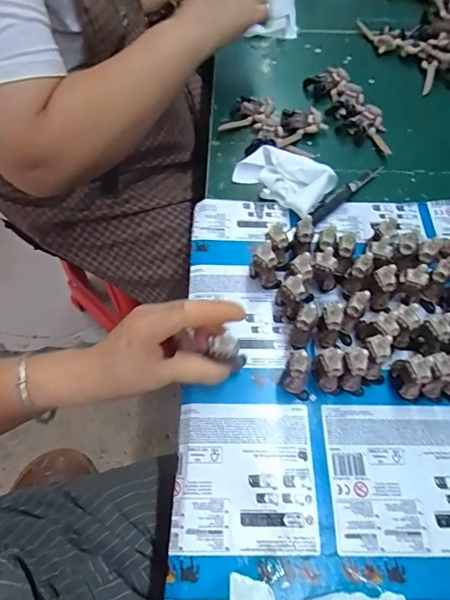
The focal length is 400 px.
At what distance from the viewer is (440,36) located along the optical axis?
0.571m

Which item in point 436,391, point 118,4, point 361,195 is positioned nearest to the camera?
point 436,391

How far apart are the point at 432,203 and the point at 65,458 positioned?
1.910 ft

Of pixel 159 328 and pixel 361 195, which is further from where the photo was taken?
pixel 361 195

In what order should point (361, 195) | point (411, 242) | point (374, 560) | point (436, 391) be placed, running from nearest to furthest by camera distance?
point (374, 560), point (436, 391), point (411, 242), point (361, 195)

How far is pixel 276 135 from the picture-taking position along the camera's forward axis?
0.486 metres

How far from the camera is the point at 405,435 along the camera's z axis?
1.089 ft

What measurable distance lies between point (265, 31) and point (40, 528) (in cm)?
69.8

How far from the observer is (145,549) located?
38.8cm

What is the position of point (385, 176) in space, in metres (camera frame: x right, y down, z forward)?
(0.190, -0.147, 0.472)

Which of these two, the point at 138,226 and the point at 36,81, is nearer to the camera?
the point at 36,81

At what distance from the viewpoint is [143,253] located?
0.611m

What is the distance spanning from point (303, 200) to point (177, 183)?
288 millimetres

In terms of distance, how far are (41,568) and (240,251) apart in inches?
13.24

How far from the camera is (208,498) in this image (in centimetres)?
30.7

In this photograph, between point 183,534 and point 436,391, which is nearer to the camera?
point 183,534

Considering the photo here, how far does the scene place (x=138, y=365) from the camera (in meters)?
0.313

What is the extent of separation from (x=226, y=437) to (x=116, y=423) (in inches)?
31.30

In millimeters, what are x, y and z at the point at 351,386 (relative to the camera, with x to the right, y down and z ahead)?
(106, 73, 335)

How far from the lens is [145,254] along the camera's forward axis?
0.612 m

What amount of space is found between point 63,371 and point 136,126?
0.281 meters

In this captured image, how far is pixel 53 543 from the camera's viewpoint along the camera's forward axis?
360 millimetres

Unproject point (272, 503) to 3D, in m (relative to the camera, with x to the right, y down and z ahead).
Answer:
(0.036, 0.156, 0.305)
